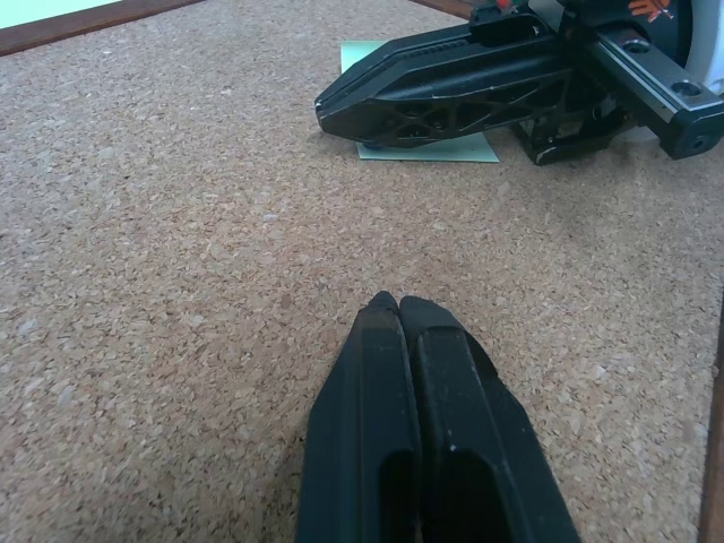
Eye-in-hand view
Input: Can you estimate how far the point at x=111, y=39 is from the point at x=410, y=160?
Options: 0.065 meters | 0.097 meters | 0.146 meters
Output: 0.146 meters
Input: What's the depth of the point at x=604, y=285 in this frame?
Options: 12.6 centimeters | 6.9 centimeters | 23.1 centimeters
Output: 12.6 centimeters
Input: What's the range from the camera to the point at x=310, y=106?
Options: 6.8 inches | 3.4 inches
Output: 6.8 inches
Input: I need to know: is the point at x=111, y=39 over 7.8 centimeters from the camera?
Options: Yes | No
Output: Yes
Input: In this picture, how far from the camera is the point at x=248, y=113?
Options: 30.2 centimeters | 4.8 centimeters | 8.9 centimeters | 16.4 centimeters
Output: 16.4 centimeters
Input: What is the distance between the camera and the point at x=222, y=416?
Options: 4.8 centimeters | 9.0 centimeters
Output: 9.0 centimeters
